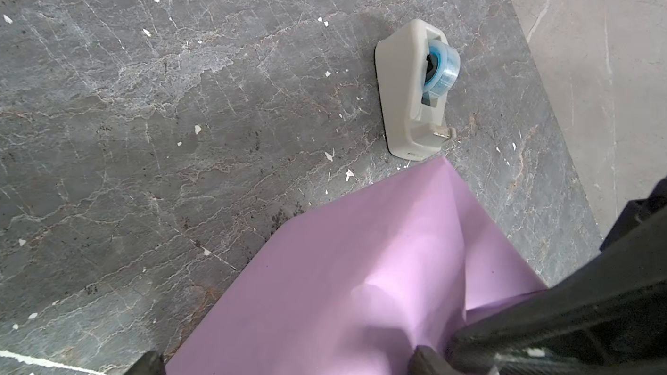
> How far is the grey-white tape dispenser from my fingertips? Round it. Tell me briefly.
Straight-line range from the fingertips to the grey-white tape dispenser: 27 centimeters.
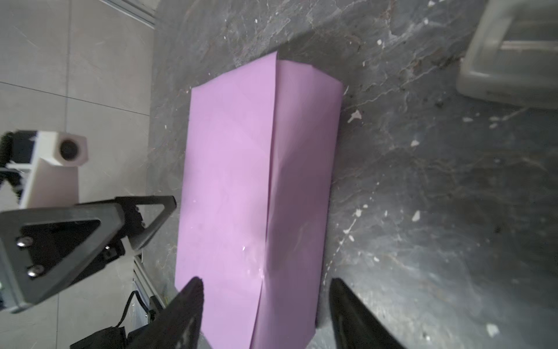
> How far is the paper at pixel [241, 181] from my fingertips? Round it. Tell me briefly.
Straight-line range from the fingertips to the paper at pixel [241, 181]: 6 centimeters.
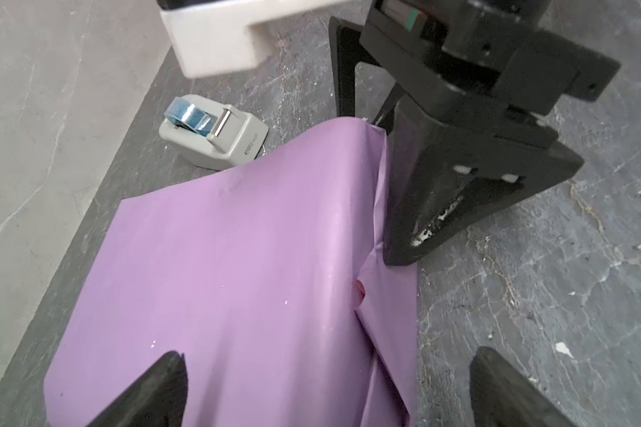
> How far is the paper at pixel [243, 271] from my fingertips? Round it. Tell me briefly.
Straight-line range from the fingertips to the paper at pixel [243, 271]: 7 centimeters.
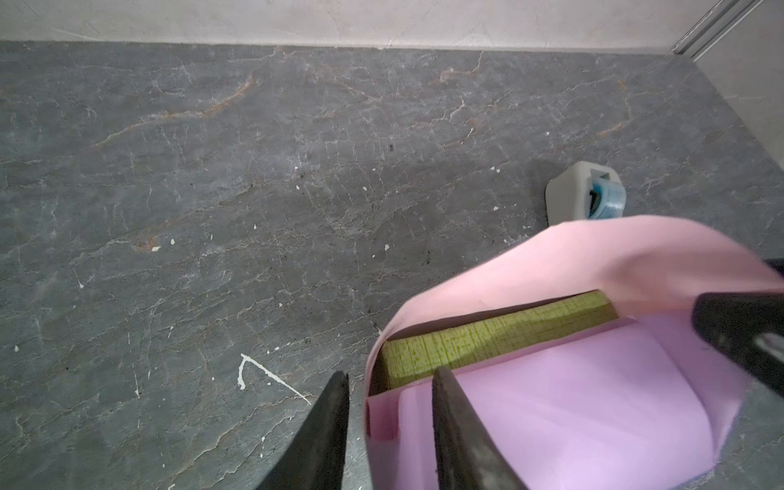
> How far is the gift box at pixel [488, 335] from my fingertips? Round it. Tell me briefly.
Straight-line range from the fingertips to the gift box at pixel [488, 335]: 6 centimeters.
